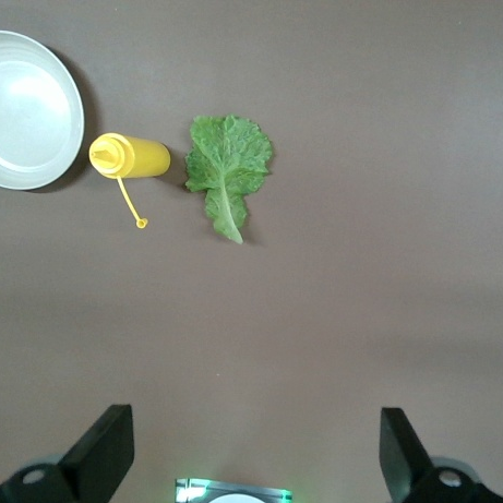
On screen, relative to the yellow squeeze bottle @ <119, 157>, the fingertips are lower.
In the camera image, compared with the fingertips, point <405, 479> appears lower.
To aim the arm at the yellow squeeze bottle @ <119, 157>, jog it 6.4 in to the left and 5.4 in up.
